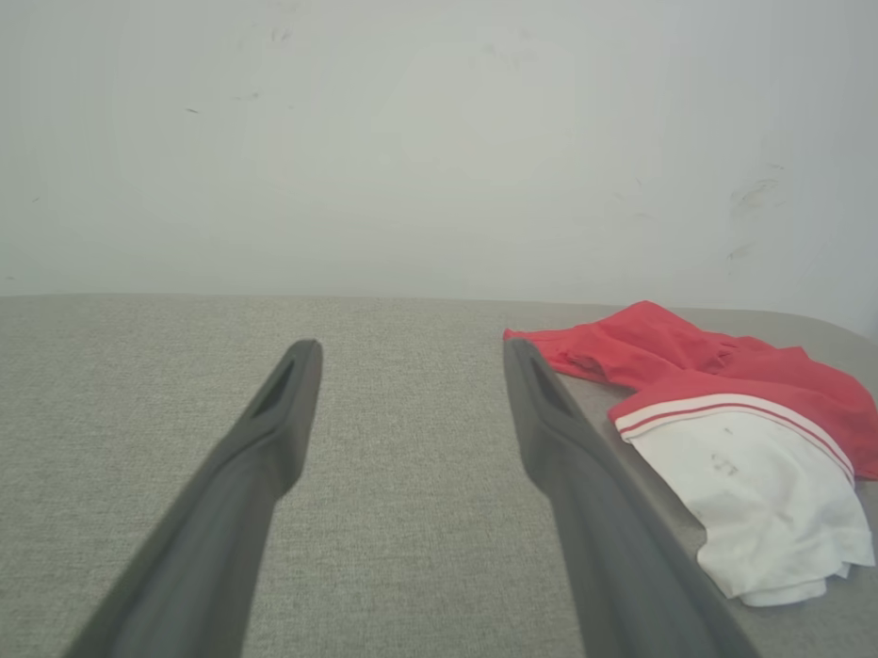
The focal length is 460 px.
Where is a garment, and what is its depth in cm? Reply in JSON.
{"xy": [747, 421], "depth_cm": 25.8}
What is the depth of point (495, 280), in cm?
72.5
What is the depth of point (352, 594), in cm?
20.7
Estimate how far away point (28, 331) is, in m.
0.369
